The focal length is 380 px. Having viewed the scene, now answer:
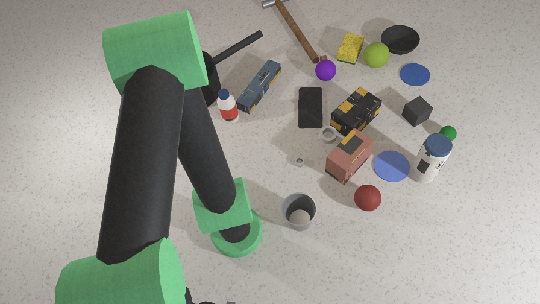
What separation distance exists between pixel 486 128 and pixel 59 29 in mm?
1484

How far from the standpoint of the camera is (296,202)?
0.959 meters

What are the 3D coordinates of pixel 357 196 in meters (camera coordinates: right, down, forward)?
(0.214, 0.110, 0.936)

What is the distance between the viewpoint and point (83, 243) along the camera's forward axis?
39.25 inches

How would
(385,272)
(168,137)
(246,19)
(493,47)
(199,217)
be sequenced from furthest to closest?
(246,19), (493,47), (385,272), (199,217), (168,137)

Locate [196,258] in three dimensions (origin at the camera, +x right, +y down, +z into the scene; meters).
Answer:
(-0.183, 0.264, 0.950)

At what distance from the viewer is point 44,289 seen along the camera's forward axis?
0.946 meters

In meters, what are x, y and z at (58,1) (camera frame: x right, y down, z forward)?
(-0.837, -0.594, 1.512)

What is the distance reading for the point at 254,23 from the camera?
134.9cm

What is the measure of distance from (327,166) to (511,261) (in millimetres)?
473

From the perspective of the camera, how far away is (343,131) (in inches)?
42.12

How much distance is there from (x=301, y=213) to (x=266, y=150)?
0.214m

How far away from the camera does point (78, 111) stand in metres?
1.222

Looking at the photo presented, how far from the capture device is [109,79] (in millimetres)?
1278

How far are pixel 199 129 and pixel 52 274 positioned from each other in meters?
0.676

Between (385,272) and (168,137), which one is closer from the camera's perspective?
(168,137)

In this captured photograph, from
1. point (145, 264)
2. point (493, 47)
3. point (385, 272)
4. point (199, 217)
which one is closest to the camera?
point (145, 264)

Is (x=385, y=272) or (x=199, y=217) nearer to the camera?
(x=199, y=217)

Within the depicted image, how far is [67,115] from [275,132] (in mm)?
670

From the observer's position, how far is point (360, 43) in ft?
3.953

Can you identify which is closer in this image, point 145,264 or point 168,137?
point 145,264

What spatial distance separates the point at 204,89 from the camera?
111.5 centimetres

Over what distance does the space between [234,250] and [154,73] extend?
56.4cm
